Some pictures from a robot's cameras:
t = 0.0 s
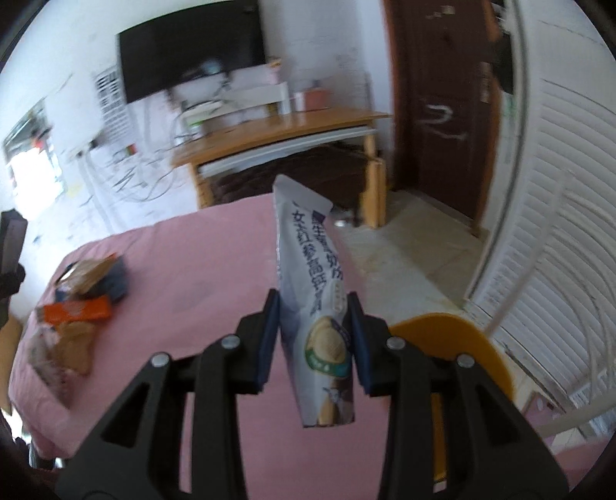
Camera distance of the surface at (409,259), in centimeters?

127.8 cm

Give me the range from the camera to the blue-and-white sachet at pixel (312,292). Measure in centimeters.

10.2 cm

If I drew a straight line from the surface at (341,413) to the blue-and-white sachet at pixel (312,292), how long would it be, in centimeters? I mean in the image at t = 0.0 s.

5.3 cm

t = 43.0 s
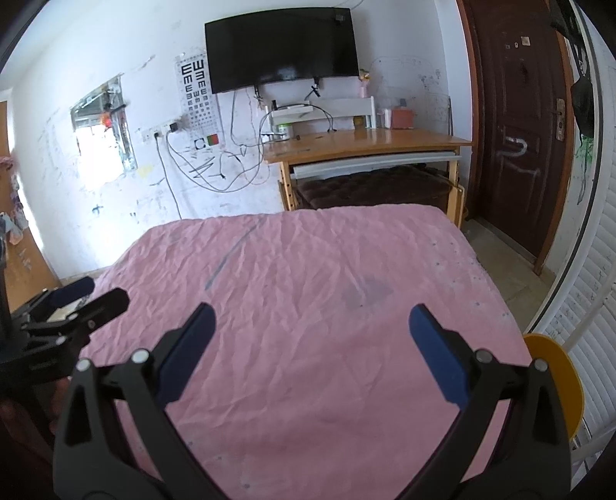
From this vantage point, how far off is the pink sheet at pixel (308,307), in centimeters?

21.7 cm

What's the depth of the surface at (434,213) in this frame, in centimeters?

34.0 cm

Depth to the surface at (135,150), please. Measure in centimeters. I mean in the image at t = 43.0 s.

127.8 cm

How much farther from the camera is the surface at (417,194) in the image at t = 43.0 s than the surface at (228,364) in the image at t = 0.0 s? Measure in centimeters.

110.2 cm

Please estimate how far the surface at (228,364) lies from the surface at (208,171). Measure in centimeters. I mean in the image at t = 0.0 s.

100.7 cm

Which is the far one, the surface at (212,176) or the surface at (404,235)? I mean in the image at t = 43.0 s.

the surface at (212,176)

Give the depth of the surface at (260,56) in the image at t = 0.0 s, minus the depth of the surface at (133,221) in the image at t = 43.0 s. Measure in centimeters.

-35.7 cm

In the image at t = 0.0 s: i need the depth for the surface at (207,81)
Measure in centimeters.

116.1 cm

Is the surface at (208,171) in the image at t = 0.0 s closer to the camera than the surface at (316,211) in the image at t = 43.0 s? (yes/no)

no

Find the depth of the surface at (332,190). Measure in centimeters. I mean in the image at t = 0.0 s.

127.0 cm

